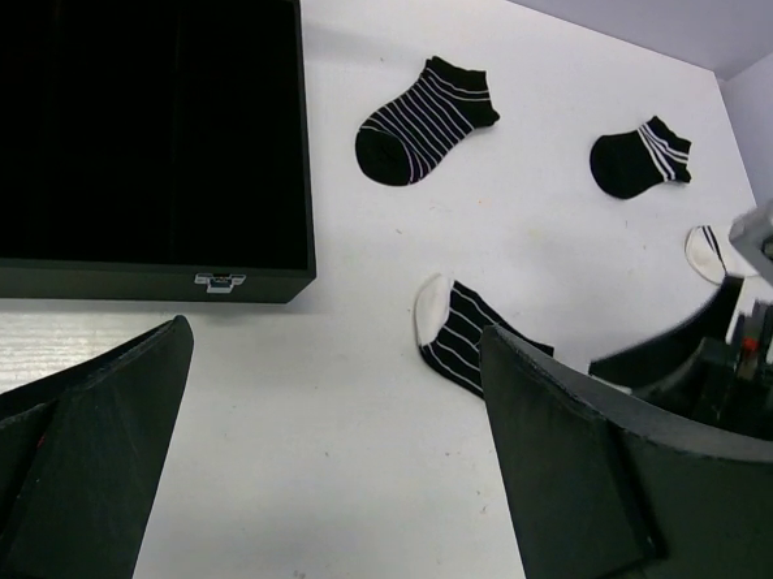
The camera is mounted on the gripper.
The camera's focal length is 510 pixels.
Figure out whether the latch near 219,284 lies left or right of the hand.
left
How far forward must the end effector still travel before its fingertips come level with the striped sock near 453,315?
about 19.1 centimetres
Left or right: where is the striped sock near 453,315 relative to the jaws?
right
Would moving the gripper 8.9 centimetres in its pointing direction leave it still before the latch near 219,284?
yes
